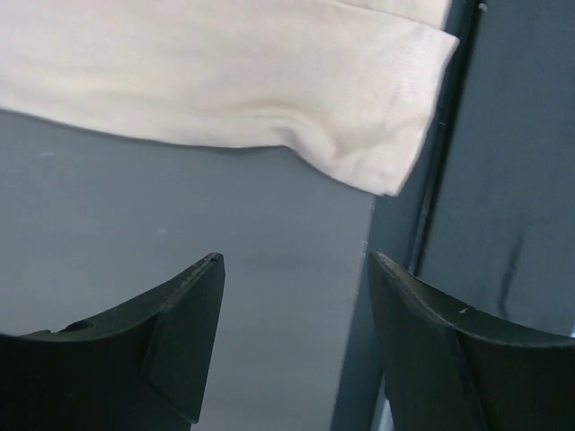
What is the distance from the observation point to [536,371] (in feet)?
0.158

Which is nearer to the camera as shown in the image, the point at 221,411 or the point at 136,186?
the point at 136,186

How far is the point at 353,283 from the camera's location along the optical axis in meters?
0.249

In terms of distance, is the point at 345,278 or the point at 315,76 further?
the point at 345,278

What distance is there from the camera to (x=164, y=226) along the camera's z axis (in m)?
0.246

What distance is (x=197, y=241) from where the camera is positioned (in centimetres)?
24.7

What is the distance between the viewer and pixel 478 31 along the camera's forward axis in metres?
0.203

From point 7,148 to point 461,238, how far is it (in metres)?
0.314

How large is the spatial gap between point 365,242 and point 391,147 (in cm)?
6.6

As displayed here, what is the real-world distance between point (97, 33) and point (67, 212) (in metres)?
0.121

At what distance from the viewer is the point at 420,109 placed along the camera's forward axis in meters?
0.211

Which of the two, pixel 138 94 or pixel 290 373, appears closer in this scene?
pixel 138 94

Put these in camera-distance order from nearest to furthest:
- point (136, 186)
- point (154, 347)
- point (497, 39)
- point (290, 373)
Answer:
point (154, 347) → point (497, 39) → point (136, 186) → point (290, 373)

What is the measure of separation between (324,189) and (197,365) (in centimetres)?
14.8

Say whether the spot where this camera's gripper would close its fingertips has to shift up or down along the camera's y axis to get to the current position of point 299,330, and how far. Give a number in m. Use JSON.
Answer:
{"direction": "down", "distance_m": 0.067}

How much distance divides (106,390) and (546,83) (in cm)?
25.8

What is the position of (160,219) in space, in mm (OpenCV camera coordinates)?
(-92, 2, 244)

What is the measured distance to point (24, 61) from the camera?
21.5cm

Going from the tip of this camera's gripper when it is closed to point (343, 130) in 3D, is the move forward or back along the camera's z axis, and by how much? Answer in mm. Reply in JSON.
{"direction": "forward", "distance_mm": 68}

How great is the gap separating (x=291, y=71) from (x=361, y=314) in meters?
0.174

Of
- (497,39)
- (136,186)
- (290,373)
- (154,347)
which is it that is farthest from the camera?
(290,373)

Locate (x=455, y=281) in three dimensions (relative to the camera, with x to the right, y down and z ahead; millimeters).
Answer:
(113, 46, 243)

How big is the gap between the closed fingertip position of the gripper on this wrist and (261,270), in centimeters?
10.6

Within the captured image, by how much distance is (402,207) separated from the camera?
23.4cm

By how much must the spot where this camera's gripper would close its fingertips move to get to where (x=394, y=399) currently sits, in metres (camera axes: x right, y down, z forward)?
(0.031, 0.037, -0.042)

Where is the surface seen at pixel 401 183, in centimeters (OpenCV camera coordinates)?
(6.9, -2.1, 22.2)

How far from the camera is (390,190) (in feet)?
0.737
